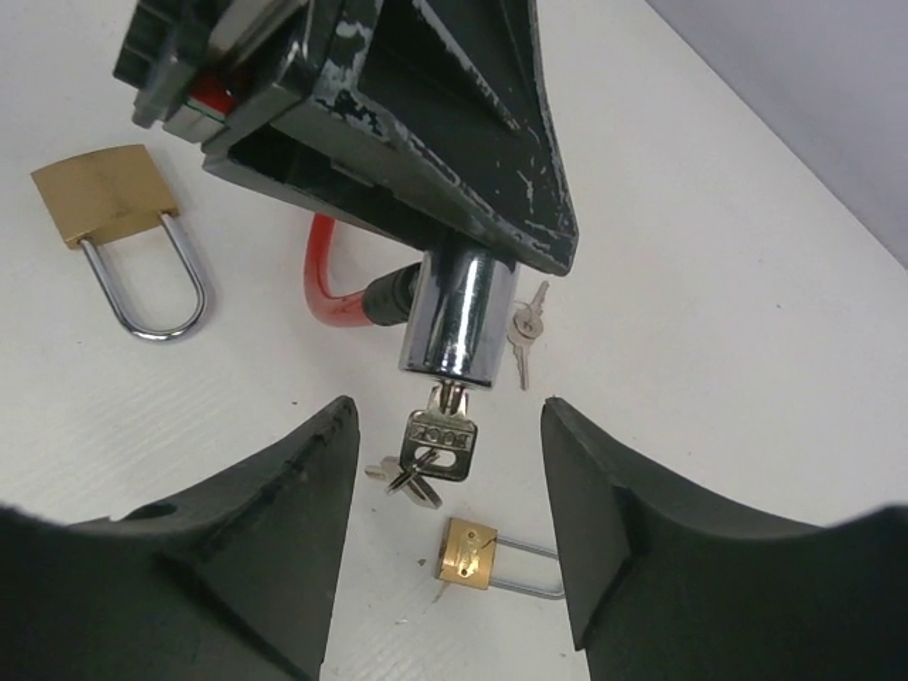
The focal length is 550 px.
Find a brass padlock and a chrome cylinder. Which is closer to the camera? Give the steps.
Brass padlock: at (108, 195), depth ~ 28.5 cm
Chrome cylinder: at (456, 336), depth ~ 13.0 cm
Depths: 13.0 < 28.5
Answer: chrome cylinder
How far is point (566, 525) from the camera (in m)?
0.119
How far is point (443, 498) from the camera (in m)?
0.291
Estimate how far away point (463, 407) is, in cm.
14.0
